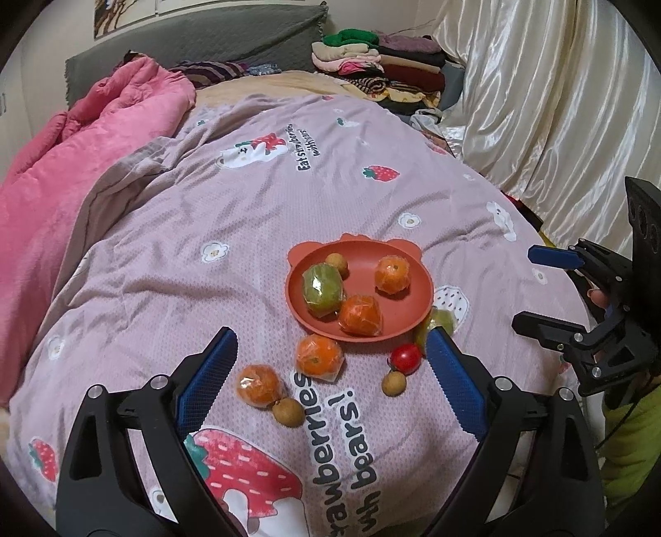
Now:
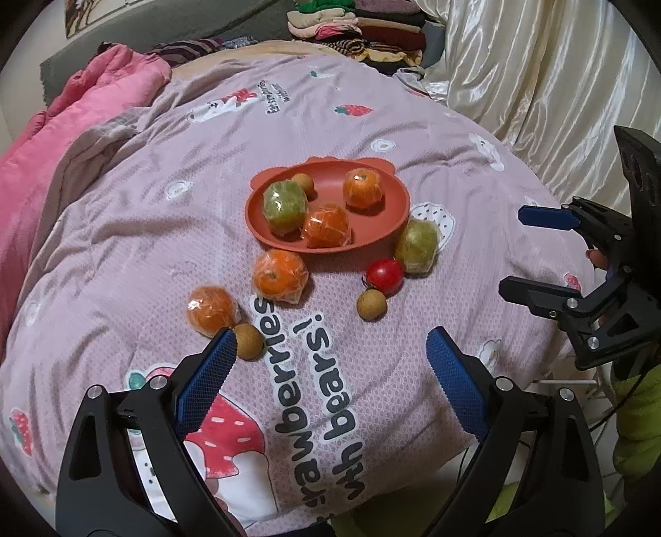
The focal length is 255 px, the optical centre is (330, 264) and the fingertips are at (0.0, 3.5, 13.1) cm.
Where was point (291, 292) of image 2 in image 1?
[329, 374]
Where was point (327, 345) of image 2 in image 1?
[357, 416]
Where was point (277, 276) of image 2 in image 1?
[319, 361]
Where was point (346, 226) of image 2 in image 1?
[379, 317]
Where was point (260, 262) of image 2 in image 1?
[304, 348]
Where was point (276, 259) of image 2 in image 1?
[319, 346]
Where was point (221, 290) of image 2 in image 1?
[269, 370]
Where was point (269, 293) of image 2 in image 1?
[311, 373]
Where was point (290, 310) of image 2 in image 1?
[325, 385]
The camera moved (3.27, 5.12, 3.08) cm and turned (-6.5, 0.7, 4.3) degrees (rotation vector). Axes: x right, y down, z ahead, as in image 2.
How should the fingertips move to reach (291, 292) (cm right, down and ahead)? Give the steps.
Same point in image 1: (329, 374)
Lens distortion: too large to triangulate
Depth by eye ≈ 18.8 cm
Right of the camera = (x - centre x) * depth / focal length = (291 - 330) * 18.8 / 255 = -2.9 cm
Down from the camera = (y - centre y) * depth / focal length = (292 - 264) * 18.8 / 255 = 2.1 cm
From the fingertips = (right, down, depth) - fingertips = (-2.9, 2.1, 18.8) - (0.0, 3.5, 13.1) = (-2.9, -1.4, 5.7) cm
Between the fingers? no
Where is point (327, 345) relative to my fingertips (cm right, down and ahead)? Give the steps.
Same point in image 1: (357, 416)
Lens distortion: too large to triangulate
Depth by eye ≈ 18.2 cm
Right of the camera ≈ -0.2 cm
Down from the camera ≈ 6.0 cm
From the fingertips = (right, down, depth) - fingertips = (-0.2, 6.0, 18.2) - (0.0, 3.5, 13.1) = (-0.2, 2.5, 5.1) cm
Between the fingers? no
